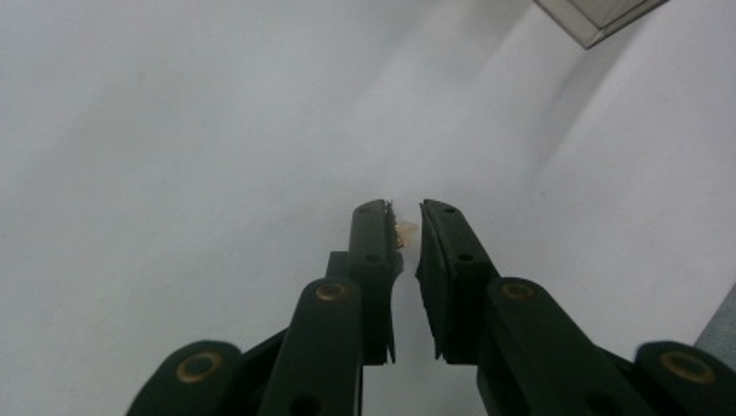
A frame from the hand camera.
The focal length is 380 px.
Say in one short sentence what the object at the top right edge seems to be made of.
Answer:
It seems to be made of metal, or something with a metallic look.
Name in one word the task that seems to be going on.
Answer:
Grasping
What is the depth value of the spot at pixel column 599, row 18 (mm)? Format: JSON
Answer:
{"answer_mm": 101}
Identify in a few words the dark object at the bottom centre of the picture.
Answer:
a black two-fingered gripper
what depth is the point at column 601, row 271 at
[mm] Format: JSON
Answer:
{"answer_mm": 139}
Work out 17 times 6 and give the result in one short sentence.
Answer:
17 times 6 is 102.
